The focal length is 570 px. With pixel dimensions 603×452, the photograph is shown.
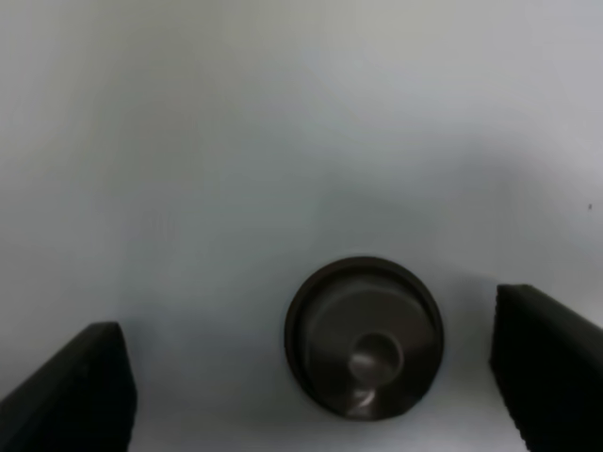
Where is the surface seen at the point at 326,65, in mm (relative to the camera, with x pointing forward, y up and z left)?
(133, 38, -6)

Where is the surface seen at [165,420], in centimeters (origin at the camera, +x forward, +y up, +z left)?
(12.9, -4.3, 3.0)

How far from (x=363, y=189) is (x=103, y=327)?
2.50 inches

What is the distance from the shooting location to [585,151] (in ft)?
0.43

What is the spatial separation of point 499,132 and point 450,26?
0.03m

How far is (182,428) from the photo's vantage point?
5.07 inches

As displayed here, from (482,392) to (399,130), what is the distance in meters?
0.06

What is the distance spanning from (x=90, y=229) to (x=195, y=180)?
0.086 feet

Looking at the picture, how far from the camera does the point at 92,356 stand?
0.10 metres

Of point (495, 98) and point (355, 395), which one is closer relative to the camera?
point (355, 395)

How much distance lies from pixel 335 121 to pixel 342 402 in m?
0.06

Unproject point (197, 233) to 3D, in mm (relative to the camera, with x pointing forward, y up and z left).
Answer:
(131, -1, 23)

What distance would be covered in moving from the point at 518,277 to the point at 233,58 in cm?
8.3

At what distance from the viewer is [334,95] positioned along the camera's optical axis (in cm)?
13.2

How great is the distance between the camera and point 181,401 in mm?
129

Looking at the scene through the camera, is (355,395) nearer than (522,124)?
Yes

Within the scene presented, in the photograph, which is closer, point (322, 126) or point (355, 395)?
point (355, 395)

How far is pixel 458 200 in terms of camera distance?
13.1 centimetres

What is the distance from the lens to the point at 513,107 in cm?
13.2

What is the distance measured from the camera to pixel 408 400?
0.337 ft

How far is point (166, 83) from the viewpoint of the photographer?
0.13 meters
